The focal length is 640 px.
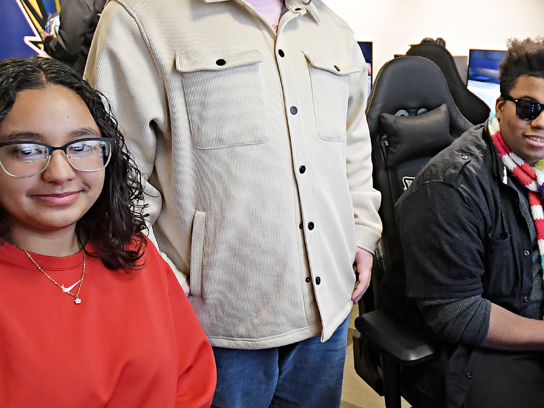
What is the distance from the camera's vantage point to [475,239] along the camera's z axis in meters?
1.54

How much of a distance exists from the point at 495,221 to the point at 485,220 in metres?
0.03

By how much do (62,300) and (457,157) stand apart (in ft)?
3.15

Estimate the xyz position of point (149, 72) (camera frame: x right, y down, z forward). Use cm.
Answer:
(-25, -28, 142)

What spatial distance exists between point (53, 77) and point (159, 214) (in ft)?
1.49

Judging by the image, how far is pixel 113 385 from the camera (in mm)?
1098

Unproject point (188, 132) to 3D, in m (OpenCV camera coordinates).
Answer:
(-0.17, -0.16, 1.44)

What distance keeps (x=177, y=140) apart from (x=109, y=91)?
17 centimetres

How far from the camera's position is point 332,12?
167cm

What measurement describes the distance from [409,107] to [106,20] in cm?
106

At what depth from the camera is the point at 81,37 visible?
4.85 m

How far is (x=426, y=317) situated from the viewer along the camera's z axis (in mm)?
1559

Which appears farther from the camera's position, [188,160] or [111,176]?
[188,160]

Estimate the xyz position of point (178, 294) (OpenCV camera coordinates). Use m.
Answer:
(-0.17, 0.17, 1.30)

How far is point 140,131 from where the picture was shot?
1439 mm

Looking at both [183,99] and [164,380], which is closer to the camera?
[164,380]

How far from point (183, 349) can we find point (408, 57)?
4.37 feet

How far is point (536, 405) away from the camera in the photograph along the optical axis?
4.77 ft

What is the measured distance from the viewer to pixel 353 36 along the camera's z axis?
1.65 meters

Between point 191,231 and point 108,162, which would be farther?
point 191,231

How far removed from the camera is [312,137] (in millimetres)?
1492
